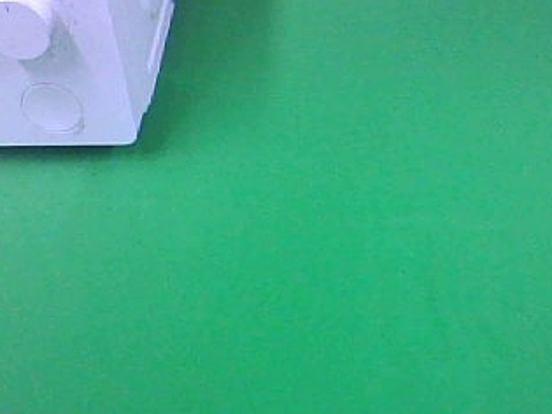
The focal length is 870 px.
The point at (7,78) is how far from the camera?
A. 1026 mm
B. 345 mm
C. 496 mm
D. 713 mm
C. 496 mm
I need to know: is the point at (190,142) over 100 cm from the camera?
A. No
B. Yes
A. No
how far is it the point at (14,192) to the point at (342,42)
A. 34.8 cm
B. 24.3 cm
B. 24.3 cm
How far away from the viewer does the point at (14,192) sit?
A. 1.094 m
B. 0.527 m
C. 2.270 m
B. 0.527 m
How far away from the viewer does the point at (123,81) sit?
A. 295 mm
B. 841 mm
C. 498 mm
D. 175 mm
C. 498 mm
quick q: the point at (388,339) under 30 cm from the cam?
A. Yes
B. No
B. No
